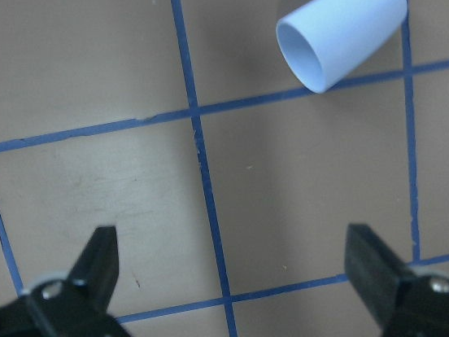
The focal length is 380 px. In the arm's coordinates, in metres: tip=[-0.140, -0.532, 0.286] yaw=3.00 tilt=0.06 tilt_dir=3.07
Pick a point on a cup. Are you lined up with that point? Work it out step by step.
Cup: at (331, 33)
Going straight down, the gripper lands at: (204, 127)
Offset right in the picture ≈ 0.109 m
Offset up in the picture ≈ 0.091 m
Picture right, in the arm's axes = (cos(yaw), sin(yaw)) = (cos(3.00), sin(3.00)) = (-0.990, 0.141)
Picture up, in the arm's axes = (-sin(yaw), cos(yaw)) = (-0.141, -0.990)
Move = offset right × picture right + offset up × picture up = 0.109 × (-0.990, 0.141) + 0.091 × (-0.141, -0.990) = (-0.121, -0.075) m
New position = tip + move = (-0.140, -0.532) + (-0.121, -0.075) = (-0.261, -0.607) m
Length of the move = √((-0.121)² + (-0.075)²) = 0.142 m
Lined up (within 0.02 m)? 0.142 ≥ 0.02, so no
